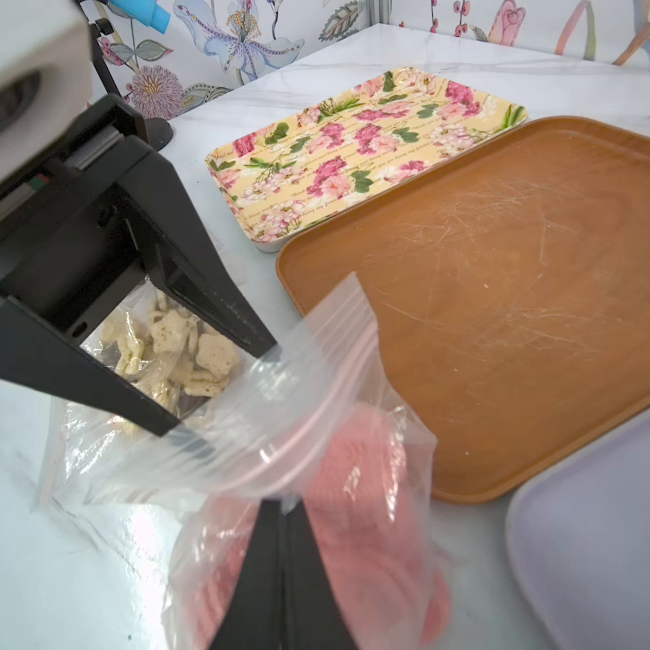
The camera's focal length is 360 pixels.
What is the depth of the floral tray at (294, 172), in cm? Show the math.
True size: about 29.9 cm
Edges: (230, 208), (463, 85)
Size in the image = sqrt((463 - 230)^2 + (208 - 85)^2) = 263 px
Distance from the camera = focal length * true size / size in the image = 360 * 29.9 / 263 = 40.9 cm
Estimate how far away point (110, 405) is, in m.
0.102
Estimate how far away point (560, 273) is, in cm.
24.2
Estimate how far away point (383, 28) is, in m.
0.653
